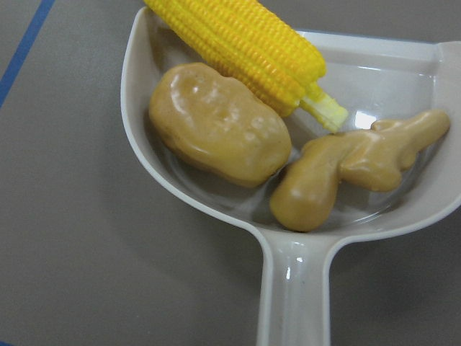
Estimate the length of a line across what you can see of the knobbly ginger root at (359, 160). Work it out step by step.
Real size ≈ 13.2 cm
Edges: (270, 206), (447, 116)
Size in the image = √((447 − 270)² + (206 − 116)²) = 199 px
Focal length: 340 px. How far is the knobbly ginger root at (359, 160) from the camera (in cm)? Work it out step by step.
Depth = focal length × real size / size in the image = 340 × 13.2 / 199 = 22.6 cm
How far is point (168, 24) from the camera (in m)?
0.23
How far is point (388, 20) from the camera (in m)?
0.27
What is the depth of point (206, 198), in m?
0.23
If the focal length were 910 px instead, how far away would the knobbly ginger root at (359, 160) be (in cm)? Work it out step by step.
Depth = focal length × real size / size in the image = 910 × 13.2 / 199 = 60.4 cm
